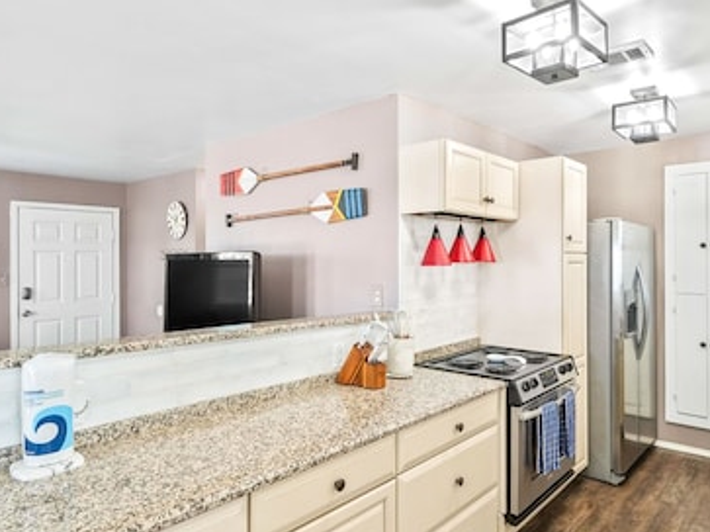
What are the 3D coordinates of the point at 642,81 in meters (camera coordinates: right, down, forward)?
(1.53, -0.98, 2.64)

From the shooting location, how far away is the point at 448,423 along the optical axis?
2.18m

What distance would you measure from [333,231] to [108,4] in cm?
167

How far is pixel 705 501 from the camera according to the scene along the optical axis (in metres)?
3.00

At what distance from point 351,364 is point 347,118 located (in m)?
1.59

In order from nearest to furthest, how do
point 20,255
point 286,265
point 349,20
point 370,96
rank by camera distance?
1. point 349,20
2. point 370,96
3. point 286,265
4. point 20,255

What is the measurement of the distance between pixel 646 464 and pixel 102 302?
5.62 meters

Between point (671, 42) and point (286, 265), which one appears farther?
point (286, 265)

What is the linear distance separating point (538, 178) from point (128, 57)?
7.57 ft

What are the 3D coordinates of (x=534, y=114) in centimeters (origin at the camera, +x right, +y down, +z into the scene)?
(117, -98, 329)

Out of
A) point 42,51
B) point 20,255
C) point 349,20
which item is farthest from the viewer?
point 20,255

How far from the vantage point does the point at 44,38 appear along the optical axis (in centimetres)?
241

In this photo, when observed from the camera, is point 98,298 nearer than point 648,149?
No

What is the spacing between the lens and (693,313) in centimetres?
368

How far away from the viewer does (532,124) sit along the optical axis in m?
3.51

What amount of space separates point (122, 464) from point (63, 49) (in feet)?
6.27

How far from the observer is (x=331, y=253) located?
3.36 m

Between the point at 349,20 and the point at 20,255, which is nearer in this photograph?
the point at 349,20

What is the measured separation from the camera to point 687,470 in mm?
3448

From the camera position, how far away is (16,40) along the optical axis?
243 centimetres

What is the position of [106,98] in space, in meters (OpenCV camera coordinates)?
(-1.42, -0.97, 3.26)

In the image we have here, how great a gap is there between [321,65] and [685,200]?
288 cm

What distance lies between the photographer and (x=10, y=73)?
2.84 m
